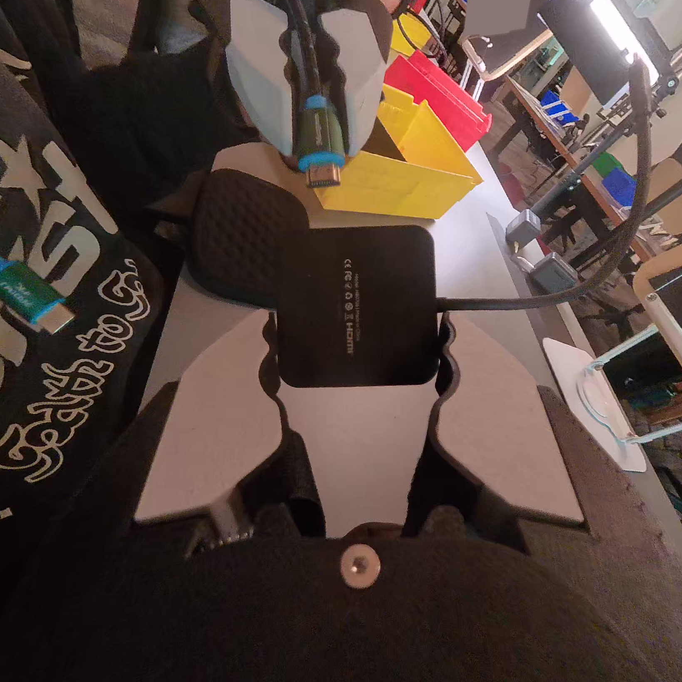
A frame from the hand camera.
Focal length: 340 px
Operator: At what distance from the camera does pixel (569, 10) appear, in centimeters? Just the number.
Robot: 63.0
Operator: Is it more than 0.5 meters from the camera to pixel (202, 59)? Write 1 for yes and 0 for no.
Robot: 0
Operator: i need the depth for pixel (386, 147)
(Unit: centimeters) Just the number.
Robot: 53.1
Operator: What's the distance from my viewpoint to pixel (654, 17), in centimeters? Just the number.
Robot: 384.6
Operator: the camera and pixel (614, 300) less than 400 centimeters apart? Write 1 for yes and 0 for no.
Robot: 1
